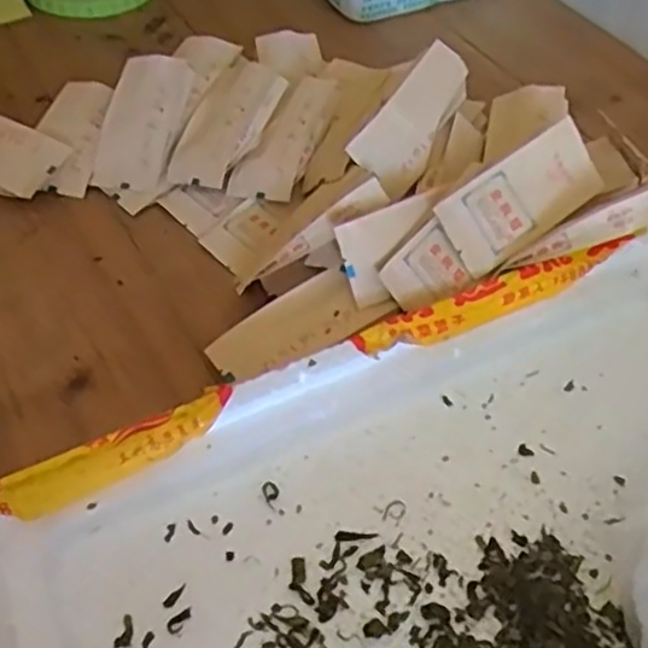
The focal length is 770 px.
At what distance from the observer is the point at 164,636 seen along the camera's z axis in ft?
1.142

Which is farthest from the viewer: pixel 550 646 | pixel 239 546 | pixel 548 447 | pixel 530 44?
pixel 530 44

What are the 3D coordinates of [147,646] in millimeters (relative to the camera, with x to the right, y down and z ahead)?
(-79, 145, 346)

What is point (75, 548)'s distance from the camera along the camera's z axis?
358 mm

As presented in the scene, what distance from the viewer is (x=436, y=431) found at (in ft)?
1.379

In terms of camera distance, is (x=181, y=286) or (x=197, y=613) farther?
(x=181, y=286)

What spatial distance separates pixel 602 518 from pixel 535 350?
109 millimetres

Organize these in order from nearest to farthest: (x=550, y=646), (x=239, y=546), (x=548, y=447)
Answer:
(x=550, y=646)
(x=239, y=546)
(x=548, y=447)

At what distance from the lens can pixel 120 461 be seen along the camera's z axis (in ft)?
1.198

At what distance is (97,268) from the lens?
1.694ft

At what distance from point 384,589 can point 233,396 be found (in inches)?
4.74

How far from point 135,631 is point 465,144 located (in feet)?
1.208

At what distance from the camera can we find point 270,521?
38.5cm

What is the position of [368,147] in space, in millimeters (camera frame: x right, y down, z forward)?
(29, -113, 490)

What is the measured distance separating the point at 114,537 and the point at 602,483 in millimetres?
252

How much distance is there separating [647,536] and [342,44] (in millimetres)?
564

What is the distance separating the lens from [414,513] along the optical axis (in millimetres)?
391

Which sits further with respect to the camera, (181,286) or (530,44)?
(530,44)

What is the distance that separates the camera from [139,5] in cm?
75.3

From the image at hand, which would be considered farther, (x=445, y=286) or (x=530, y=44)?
(x=530, y=44)

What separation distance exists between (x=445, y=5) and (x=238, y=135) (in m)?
0.356

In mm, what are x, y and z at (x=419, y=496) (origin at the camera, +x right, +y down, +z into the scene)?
(50, 90, 397)

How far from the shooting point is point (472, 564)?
37.5 centimetres
